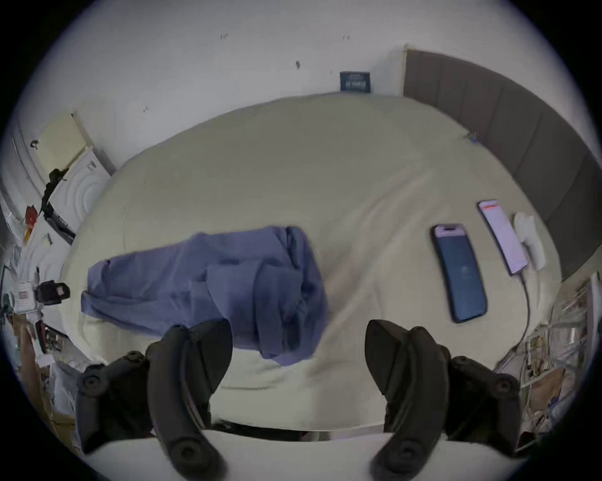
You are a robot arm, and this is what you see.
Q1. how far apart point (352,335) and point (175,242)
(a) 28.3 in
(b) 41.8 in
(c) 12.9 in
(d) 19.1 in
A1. c

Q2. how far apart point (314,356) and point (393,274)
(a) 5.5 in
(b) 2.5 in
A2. a

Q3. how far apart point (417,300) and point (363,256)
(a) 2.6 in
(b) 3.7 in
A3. b

